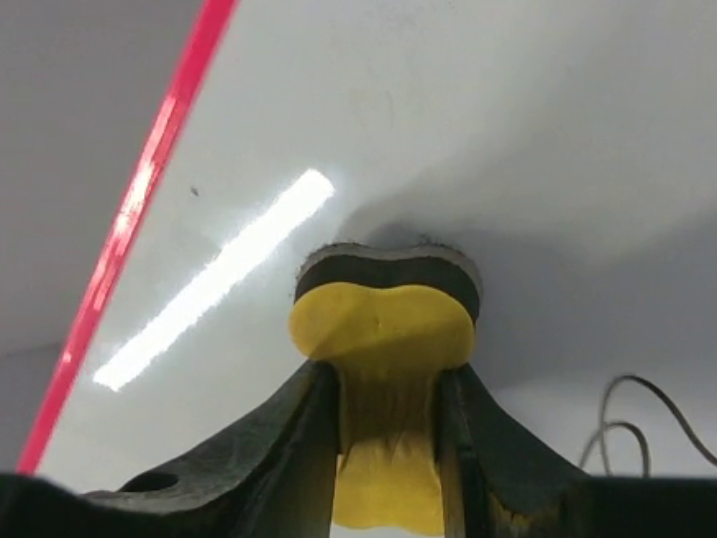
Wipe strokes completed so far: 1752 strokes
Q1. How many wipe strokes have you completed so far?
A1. 1752 strokes

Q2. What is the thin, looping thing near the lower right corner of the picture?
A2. A cable or cord

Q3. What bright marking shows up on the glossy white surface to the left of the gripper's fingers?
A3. A straight white streak of reflected light

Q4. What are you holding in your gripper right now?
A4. A yellow and black eraser

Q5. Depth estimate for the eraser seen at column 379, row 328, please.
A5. about 12.4 centimeters

